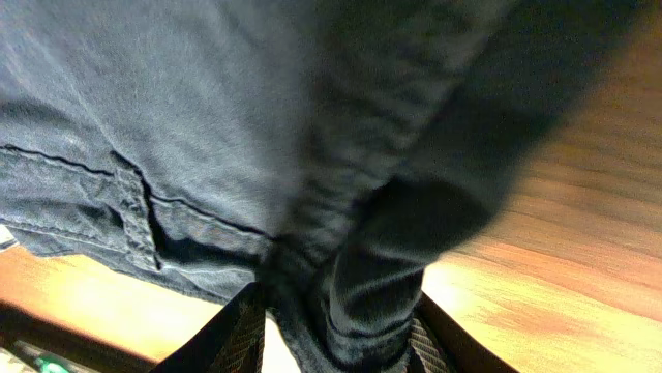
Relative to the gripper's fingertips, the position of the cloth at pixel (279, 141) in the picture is higher.
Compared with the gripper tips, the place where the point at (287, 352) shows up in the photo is lower.
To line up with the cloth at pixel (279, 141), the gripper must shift left.
